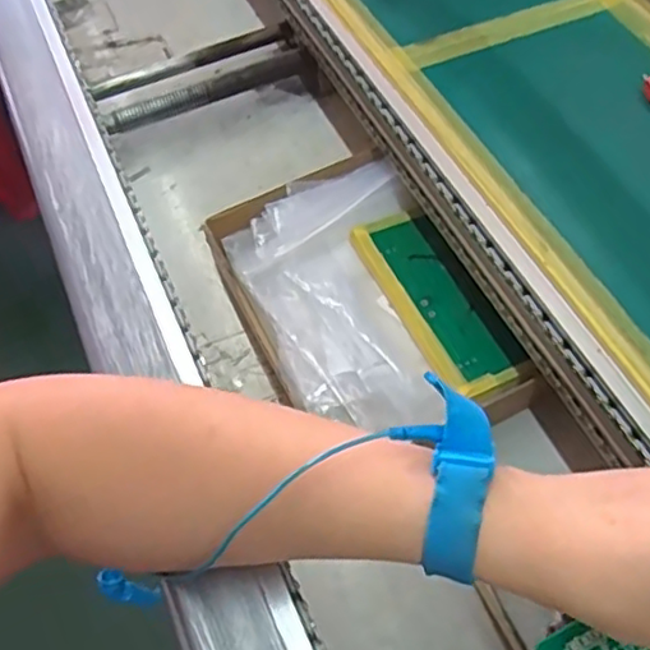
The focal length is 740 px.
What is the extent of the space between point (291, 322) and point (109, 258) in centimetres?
12.8

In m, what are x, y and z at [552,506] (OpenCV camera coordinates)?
(0.082, 0.065, 0.267)

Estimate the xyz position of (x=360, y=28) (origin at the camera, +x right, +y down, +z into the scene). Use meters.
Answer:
(0.025, -0.204, 0.498)

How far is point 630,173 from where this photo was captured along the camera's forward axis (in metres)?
0.424

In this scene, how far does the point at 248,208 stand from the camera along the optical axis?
521mm

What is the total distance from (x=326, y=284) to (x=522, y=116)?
0.543 feet

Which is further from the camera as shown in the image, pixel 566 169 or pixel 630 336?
pixel 566 169

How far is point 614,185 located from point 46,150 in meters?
0.345

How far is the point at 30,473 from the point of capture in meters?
0.266

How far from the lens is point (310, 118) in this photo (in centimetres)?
62.5

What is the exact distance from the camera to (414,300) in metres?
0.481

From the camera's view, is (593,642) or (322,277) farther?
(322,277)

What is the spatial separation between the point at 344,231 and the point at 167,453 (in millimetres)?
272

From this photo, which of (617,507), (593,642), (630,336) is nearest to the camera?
(617,507)

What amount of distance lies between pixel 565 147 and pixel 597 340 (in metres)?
0.135

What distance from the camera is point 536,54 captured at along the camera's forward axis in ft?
1.553

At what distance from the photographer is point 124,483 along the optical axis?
10.70 inches

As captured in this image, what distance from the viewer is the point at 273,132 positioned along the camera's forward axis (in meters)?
0.620

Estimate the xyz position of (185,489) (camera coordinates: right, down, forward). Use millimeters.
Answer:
(-51, 60, 277)

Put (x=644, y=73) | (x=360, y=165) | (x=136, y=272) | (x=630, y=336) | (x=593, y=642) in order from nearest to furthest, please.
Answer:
(x=593, y=642), (x=630, y=336), (x=136, y=272), (x=644, y=73), (x=360, y=165)

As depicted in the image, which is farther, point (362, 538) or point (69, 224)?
point (69, 224)

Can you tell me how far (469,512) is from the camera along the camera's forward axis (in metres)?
0.265

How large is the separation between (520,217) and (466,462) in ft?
0.602
